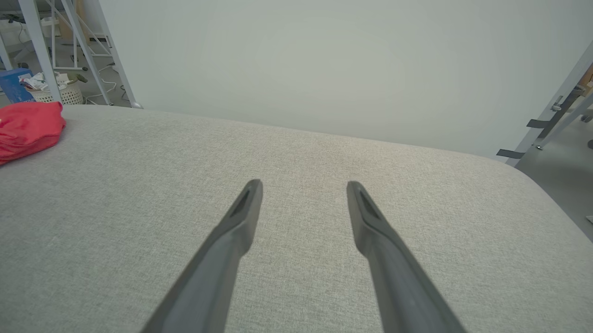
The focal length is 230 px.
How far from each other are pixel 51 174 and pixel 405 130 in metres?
0.71

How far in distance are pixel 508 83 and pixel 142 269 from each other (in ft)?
2.39

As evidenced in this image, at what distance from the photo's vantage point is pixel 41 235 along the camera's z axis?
0.23 metres

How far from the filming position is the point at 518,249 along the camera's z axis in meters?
0.26

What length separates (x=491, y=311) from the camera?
0.20 metres

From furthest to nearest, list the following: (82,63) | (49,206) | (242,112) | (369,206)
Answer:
(82,63)
(242,112)
(49,206)
(369,206)

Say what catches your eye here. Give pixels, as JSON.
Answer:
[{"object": "garment", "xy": [28, 129]}]

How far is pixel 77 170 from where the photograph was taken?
312mm

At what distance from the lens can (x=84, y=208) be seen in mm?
262

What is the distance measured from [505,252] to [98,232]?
45.5 centimetres

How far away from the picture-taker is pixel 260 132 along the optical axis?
0.44 meters

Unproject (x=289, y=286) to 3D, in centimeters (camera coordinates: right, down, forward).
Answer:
(-0.5, 11.2, 20.9)

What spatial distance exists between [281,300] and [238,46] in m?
0.59

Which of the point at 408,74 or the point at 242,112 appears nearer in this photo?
the point at 408,74

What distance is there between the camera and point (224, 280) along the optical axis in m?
0.07

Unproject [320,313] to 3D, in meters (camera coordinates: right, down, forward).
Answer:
(0.021, 0.128, 0.194)

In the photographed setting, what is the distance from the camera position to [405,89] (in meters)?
0.55
